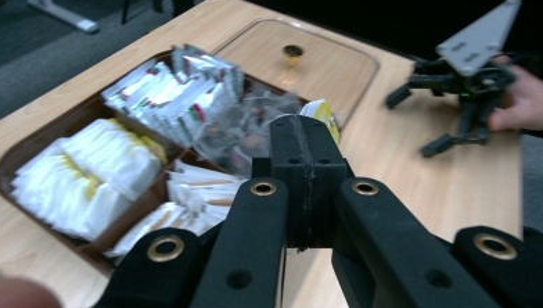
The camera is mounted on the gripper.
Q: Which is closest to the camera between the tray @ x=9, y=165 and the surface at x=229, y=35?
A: tray @ x=9, y=165
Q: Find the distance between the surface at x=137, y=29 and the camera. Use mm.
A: 1642
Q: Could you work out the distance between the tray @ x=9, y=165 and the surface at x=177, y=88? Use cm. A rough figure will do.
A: 17
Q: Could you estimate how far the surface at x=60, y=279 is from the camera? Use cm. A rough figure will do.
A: 27
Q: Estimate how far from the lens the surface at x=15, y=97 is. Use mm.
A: 1268
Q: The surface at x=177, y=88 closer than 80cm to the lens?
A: Yes
